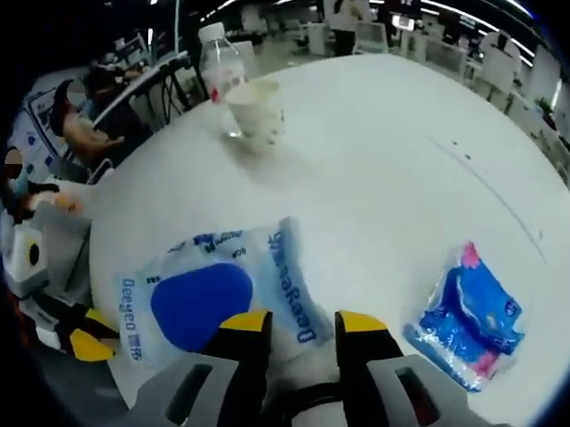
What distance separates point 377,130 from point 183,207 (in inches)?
11.12

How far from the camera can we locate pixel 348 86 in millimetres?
341

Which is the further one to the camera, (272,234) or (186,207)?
(186,207)

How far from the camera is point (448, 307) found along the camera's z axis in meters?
0.104

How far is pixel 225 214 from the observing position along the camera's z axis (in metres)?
0.202

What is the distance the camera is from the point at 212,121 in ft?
1.078

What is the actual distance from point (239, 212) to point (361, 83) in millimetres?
389

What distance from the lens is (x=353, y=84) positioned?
34.5 cm

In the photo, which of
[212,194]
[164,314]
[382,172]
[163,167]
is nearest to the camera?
[164,314]

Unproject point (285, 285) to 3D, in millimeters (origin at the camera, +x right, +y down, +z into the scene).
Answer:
(0, 52, 135)

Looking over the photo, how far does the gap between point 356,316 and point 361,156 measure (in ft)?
0.600

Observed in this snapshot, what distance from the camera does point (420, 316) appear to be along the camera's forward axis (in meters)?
0.116

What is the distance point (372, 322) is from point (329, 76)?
49.8cm

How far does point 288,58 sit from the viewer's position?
2750mm

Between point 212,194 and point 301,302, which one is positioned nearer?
point 301,302

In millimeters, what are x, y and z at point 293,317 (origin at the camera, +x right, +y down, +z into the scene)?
(5, 72, 124)

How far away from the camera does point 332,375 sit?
4.23 inches

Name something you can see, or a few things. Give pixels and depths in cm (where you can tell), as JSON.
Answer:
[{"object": "blue tissue packet", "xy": [467, 316]}, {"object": "white paper cup", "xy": [255, 111], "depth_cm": 18.1}]
